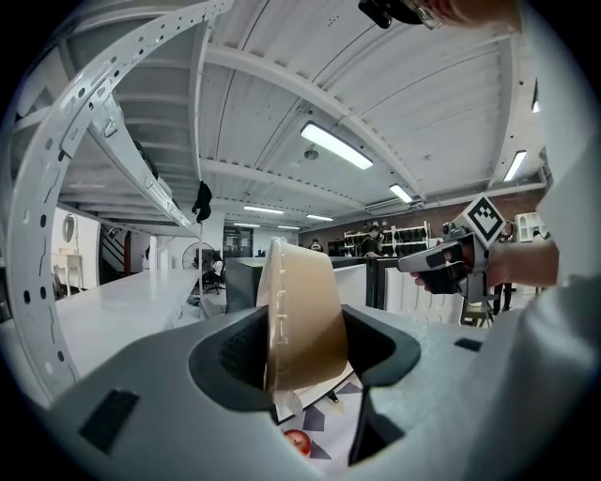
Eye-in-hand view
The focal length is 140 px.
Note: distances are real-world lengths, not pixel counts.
Input: How far is point (355, 167) located from point (334, 315)?
Output: 3.04 m
Input: In terms of depth, which comes first from the camera: point (417, 197) or point (297, 170)?
Output: point (297, 170)
Input: Where in the image can you see any container? Don't guess: give 'None' if it isn't shown.
Output: (302, 315)
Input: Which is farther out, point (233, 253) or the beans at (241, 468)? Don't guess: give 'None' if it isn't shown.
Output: None
